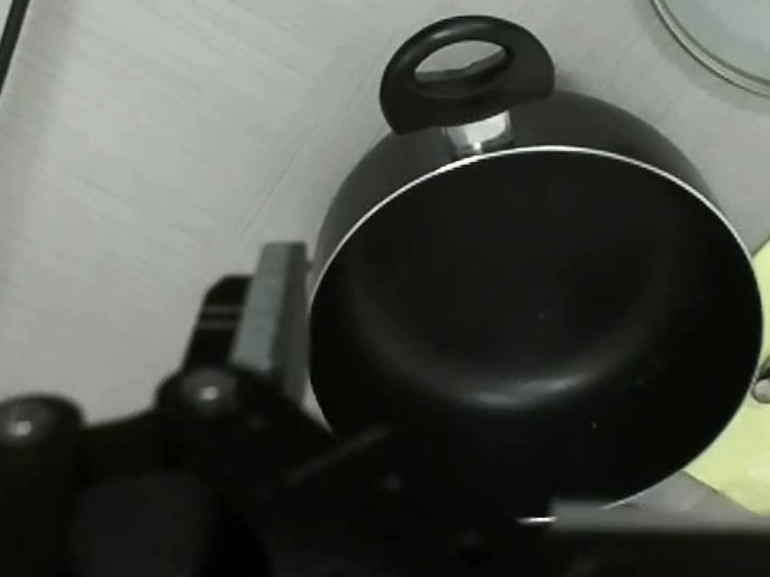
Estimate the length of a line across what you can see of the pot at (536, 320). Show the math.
True span ~ 24.9 cm
Edge pixels: (342, 186), (748, 386)
Span in pixels = sqrt((748 - 342)**2 + (386 - 186)**2) = 453 px
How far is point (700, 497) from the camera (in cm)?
74.0
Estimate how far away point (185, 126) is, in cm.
60.9
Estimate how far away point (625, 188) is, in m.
0.607
